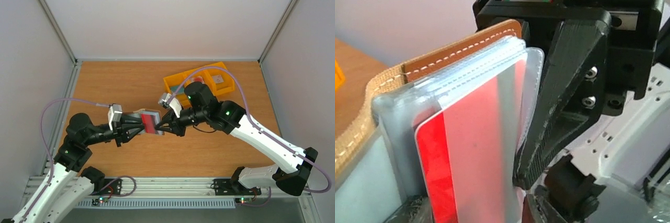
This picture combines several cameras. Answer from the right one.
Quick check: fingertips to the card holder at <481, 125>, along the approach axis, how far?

0.7 in.

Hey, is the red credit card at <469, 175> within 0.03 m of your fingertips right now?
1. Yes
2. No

1. Yes

